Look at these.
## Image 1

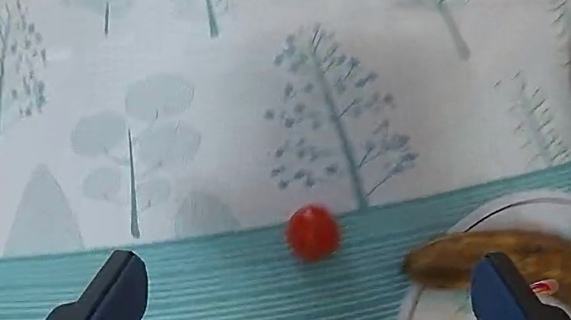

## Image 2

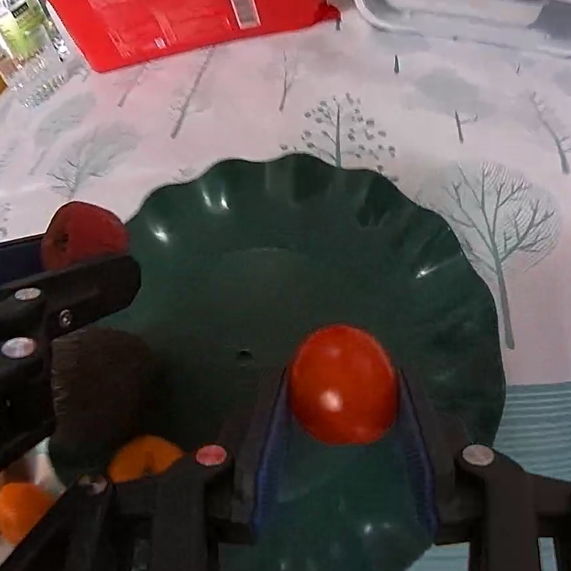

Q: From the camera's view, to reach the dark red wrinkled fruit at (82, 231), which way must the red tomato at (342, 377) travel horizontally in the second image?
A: Left
